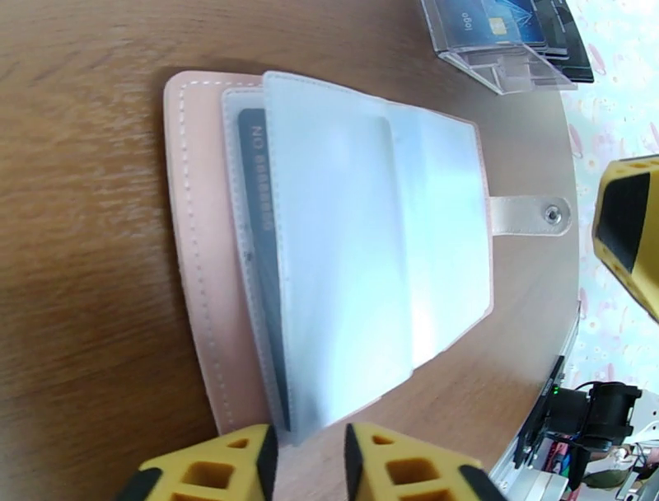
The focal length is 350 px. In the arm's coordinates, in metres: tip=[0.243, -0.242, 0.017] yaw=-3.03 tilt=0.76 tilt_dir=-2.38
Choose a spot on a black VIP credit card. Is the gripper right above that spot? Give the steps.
Black VIP credit card: pixel (252, 131)
Where the gripper would land: (308, 421)
Error right in the picture ≈ -0.017 m
Error up in the picture ≈ 0.081 m
Picture right, in the arm's axes = (cos(yaw), sin(yaw)) = (cos(-3.03), sin(-3.03)) = (-0.994, -0.111)
Picture up, in the arm's axes = (-sin(yaw), cos(yaw)) = (0.111, -0.994)
Move = error right * picture right + error up * picture up = -0.017 * (-0.994, -0.111) + 0.081 * (0.111, -0.994) = (0.026, -0.079) m
Target = tip + move = (0.243, -0.242) + (0.026, -0.079) = (0.269, -0.321) m
Length of the move = sqrt(0.026^2 + (-0.079)^2) = 0.083 m
Lined up (within 0.02 m)? 0.083 >= 0.02, so no
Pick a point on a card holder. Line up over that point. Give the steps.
Card holder: pixel (366, 222)
Where the gripper would land: (308, 421)
Error right in the picture ≈ 0.022 m
Error up in the picture ≈ 0.059 m
Picture right, in the arm's axes = (cos(yaw), sin(yaw)) = (cos(-3.03), sin(-3.03)) = (-0.994, -0.111)
Picture up, in the arm's axes = (-sin(yaw), cos(yaw)) = (0.111, -0.994)
Move = error right * picture right + error up * picture up = 0.022 * (-0.994, -0.111) + 0.059 * (0.111, -0.994) = (-0.015, -0.061) m
Target = tip + move = (0.243, -0.242) + (-0.015, -0.061) = (0.228, -0.303) m
Length of the move = sqrt((-0.015)^2 + (-0.061)^2) = 0.063 m
Lined up before moving (within 0.02 m)? 0.063 >= 0.02, so no
